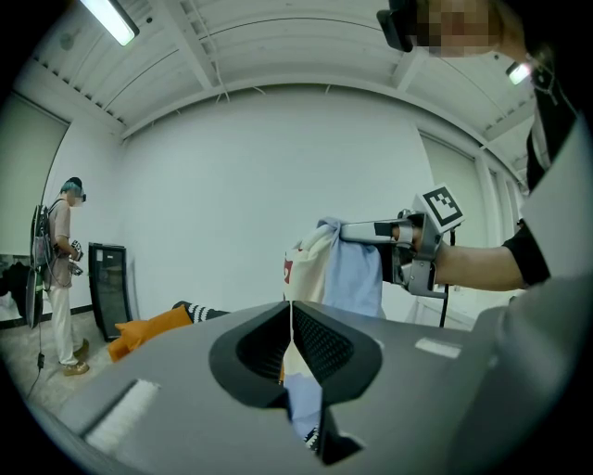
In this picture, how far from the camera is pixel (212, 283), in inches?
About 36.5 in
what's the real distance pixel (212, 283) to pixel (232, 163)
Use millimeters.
About 943 mm
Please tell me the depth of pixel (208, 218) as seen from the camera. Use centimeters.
About 96.8 cm
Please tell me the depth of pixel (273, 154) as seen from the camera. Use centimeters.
About 96.9 cm
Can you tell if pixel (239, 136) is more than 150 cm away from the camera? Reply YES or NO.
NO
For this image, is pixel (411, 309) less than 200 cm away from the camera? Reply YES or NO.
YES
